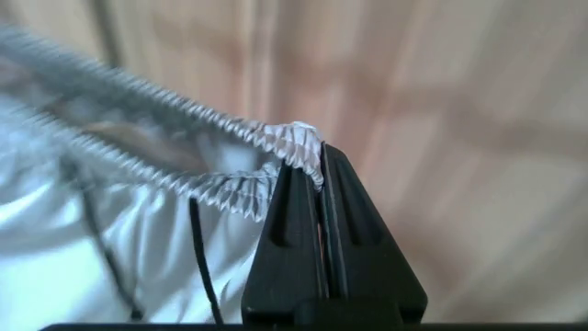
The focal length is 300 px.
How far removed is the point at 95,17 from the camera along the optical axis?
60.3cm
